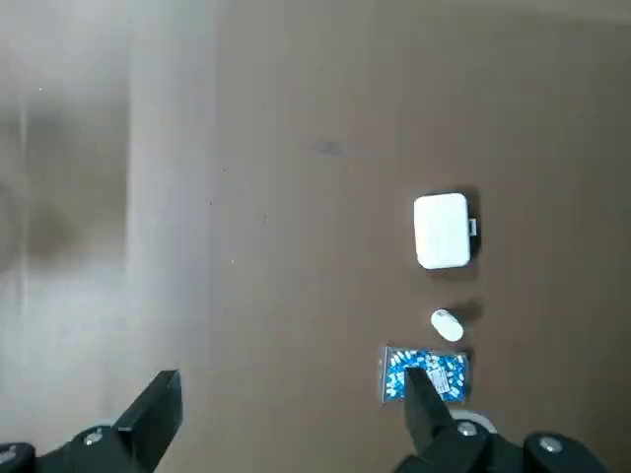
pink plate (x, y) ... No pink plate visible.
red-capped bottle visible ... No.
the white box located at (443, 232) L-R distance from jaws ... 19.0 cm right.
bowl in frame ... No.
